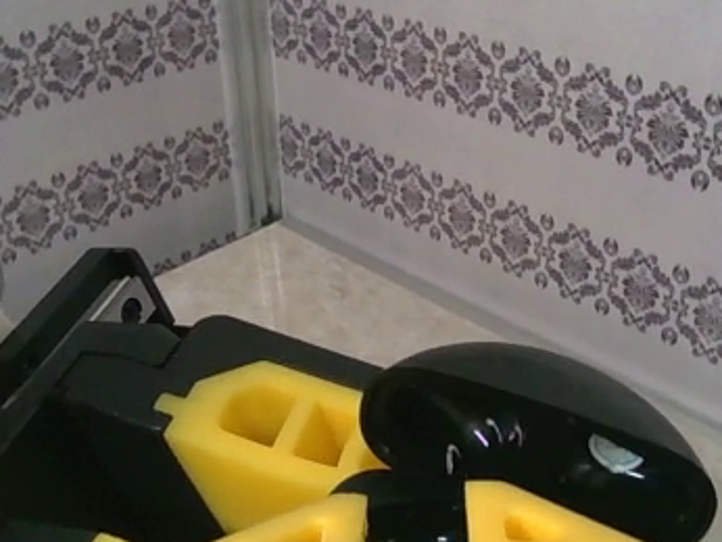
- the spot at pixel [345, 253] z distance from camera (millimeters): 860
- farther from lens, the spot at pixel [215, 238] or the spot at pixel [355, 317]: spot at pixel [215, 238]
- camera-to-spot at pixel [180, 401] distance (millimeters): 132
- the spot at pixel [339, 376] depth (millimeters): 133
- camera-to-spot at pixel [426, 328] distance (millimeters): 717
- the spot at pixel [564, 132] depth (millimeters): 623
